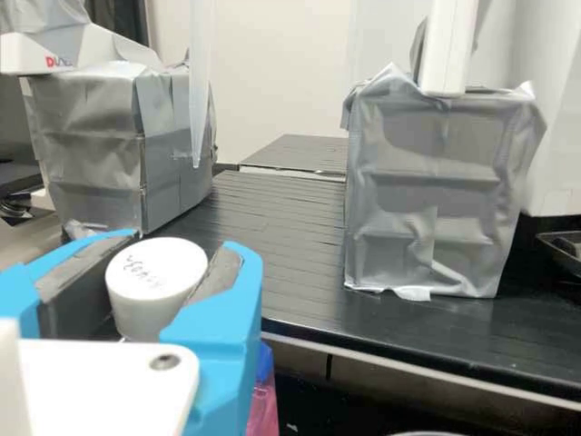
Operator: What depth does the camera see point x=259, y=231 at?
Robot: 0.310 meters.
Operator: Is a blue-topped pink bottle visible?
Robot: Yes.
